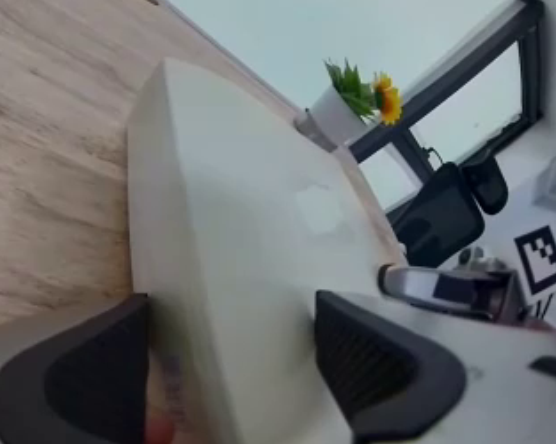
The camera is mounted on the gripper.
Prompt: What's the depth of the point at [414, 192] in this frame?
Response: Approximately 1730 millimeters

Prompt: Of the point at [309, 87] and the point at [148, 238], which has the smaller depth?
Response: The point at [148, 238]

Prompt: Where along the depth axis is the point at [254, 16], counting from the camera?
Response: Approximately 666 millimeters

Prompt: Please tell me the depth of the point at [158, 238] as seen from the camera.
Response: Approximately 101 millimeters

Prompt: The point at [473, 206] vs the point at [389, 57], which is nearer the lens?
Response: The point at [389, 57]

